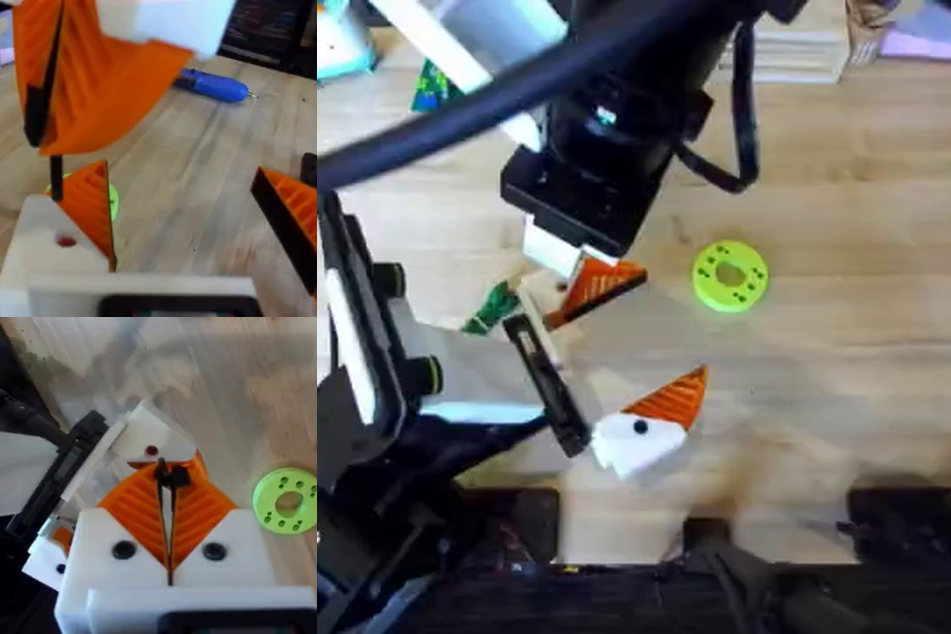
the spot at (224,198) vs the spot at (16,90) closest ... The spot at (224,198).
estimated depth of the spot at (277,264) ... 14.8in.
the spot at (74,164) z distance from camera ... 17.3in.
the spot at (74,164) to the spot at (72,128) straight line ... 14.2in.
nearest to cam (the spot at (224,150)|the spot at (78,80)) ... The spot at (78,80).
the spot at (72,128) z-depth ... 3.6in.
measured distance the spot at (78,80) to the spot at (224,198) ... 15.0in.
